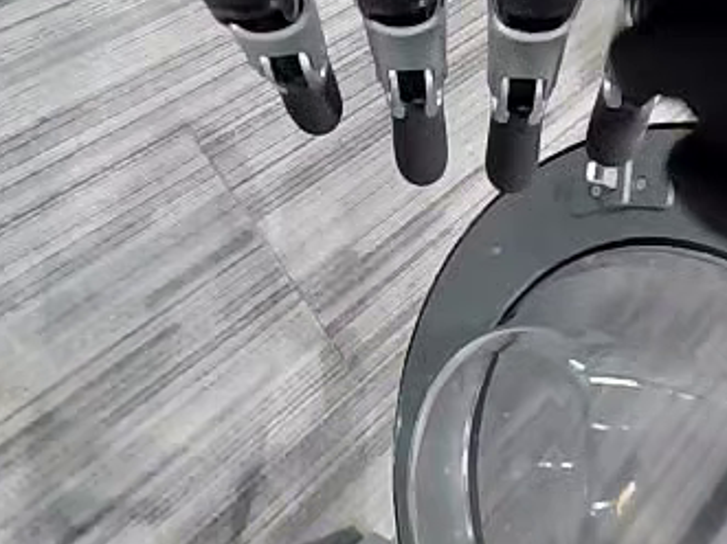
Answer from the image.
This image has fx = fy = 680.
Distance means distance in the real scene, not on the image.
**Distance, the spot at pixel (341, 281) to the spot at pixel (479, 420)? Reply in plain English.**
About 0.334m.

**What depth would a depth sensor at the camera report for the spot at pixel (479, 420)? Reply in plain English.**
0.412m.

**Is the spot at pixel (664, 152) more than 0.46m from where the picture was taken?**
no

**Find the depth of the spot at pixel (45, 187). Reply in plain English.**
I'd say 0.592m.

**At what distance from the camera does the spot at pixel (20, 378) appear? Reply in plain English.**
0.593m or so.

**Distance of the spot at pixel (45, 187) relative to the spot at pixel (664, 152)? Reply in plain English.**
~0.471m

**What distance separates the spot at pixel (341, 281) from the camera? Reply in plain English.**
About 0.723m.

